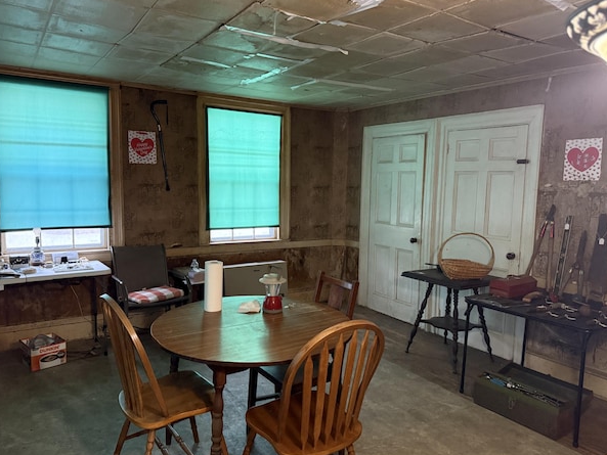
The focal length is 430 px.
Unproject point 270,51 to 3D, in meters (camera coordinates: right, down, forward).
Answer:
(-0.23, -1.23, 3.01)

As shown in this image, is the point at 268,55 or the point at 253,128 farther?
the point at 253,128

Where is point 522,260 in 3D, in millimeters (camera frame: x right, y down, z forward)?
(1865, 278, 3728)

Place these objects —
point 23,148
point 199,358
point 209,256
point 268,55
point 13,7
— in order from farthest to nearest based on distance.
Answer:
point 209,256, point 23,148, point 268,55, point 13,7, point 199,358

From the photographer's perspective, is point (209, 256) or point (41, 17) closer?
point (41, 17)

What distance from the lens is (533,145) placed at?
362cm

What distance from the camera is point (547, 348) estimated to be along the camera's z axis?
3602mm

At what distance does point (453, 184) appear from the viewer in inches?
168

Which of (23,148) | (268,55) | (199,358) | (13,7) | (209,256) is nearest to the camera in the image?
(199,358)

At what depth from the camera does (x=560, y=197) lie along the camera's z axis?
3.47 metres

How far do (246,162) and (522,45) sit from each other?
2981 mm

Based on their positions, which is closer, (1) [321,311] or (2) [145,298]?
(1) [321,311]

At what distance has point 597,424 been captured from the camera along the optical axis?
2889 millimetres

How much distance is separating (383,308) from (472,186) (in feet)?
5.98

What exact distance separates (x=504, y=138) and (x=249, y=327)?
2876 mm

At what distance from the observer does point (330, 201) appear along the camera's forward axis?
5586mm

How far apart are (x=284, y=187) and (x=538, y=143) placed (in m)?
2.72

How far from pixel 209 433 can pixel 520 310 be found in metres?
2.17

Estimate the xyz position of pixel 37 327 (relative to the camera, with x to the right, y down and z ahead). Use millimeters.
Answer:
(-2379, 896, 3874)

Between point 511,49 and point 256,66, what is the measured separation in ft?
6.06

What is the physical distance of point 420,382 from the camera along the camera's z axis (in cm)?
341

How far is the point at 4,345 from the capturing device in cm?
375

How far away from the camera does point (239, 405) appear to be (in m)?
2.97
